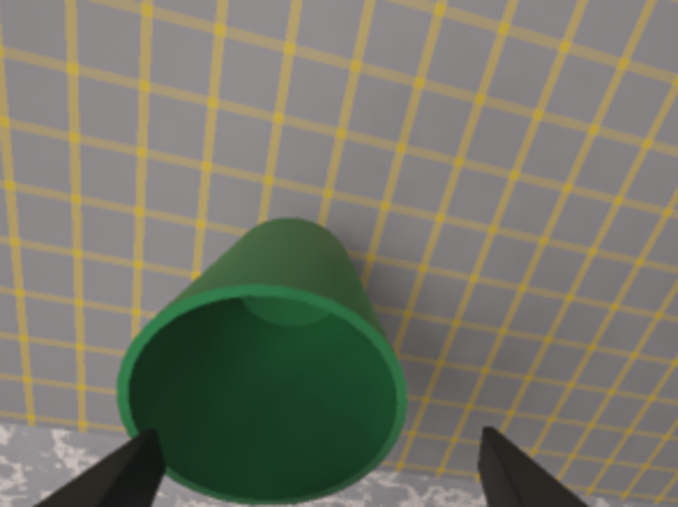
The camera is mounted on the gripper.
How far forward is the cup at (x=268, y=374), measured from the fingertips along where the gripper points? 6.2 cm
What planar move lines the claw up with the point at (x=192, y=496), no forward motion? left: 8.9 cm and down: 14.0 cm
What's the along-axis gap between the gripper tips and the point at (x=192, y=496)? 9.8 cm
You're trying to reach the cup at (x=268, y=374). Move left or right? left
